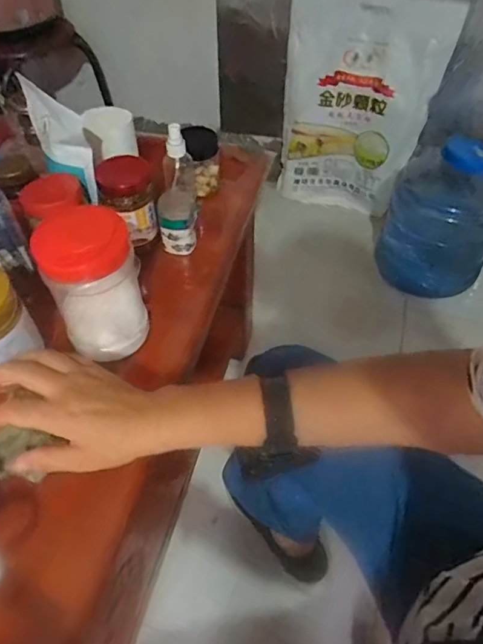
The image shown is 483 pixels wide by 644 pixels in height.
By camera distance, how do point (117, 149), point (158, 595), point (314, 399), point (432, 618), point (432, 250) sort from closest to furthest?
1. point (314, 399)
2. point (432, 618)
3. point (117, 149)
4. point (158, 595)
5. point (432, 250)

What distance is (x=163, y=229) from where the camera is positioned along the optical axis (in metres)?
0.591

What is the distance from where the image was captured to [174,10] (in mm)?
1284

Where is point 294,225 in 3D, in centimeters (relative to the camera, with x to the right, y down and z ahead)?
(15.2, -28.0, 136.5)

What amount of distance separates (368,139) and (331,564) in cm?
102.6

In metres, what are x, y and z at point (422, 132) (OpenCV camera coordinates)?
(0.476, -0.503, 1.255)

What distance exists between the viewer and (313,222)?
1388 mm

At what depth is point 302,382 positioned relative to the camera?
14.99 inches

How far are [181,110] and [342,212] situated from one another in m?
0.699

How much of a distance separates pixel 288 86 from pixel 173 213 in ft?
2.850

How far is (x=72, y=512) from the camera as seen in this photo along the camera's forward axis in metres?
0.434

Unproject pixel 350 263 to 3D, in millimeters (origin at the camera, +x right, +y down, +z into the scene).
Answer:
(310, -168, 1361)

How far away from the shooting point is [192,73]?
57.56 inches

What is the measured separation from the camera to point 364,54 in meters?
1.146

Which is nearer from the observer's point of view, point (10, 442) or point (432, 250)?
point (10, 442)

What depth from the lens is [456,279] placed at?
1128 mm

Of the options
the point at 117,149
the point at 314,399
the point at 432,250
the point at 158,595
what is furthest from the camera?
the point at 432,250

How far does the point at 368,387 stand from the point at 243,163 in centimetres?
48.9

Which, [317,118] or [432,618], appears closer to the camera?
[432,618]

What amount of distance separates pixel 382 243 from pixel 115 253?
0.851 metres

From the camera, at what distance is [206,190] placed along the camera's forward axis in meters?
0.687

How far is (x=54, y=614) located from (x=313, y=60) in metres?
1.280

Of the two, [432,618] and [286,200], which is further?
[286,200]
